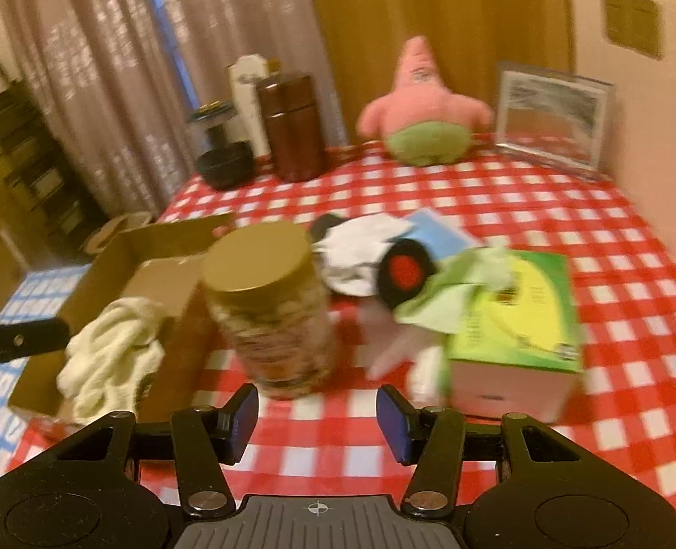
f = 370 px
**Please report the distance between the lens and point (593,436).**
23.7 centimetres

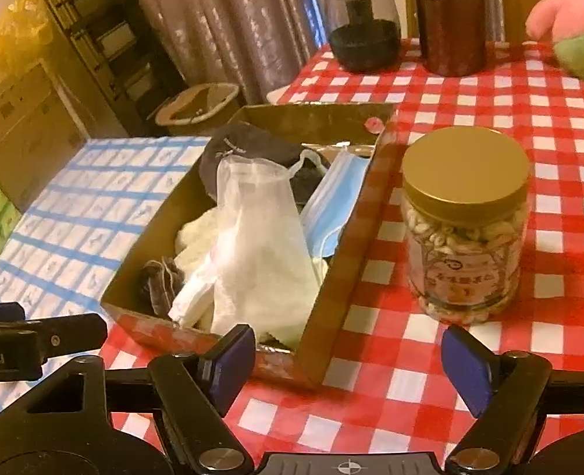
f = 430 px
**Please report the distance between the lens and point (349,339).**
36.4 centimetres

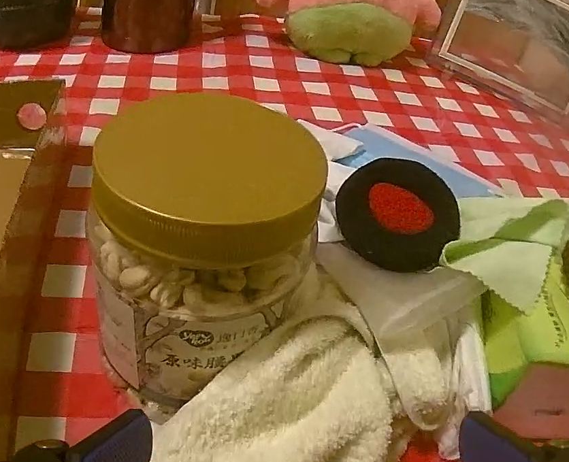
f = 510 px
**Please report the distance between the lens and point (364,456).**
19.3 centimetres

